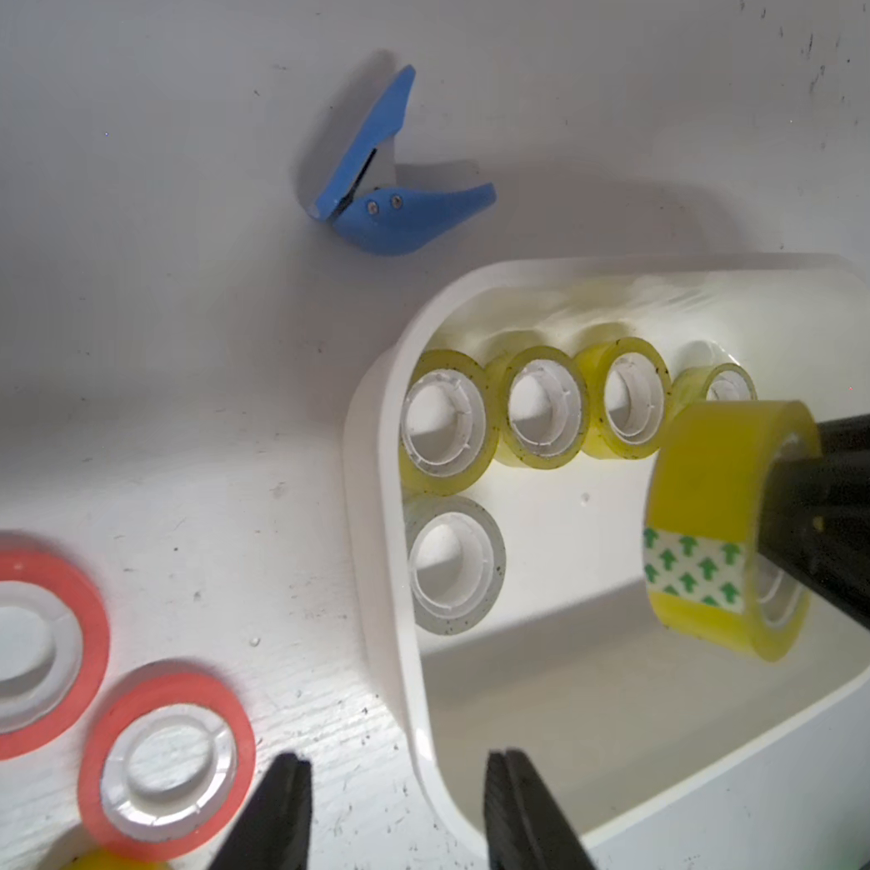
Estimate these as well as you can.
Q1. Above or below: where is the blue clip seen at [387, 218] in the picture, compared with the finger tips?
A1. above

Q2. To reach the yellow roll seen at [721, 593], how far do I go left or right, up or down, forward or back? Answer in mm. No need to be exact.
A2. right: 54, then up: 25, then forward: 14

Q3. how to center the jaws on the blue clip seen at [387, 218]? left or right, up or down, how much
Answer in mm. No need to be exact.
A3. left: 6, then up: 70

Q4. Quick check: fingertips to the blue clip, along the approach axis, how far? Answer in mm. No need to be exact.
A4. 137

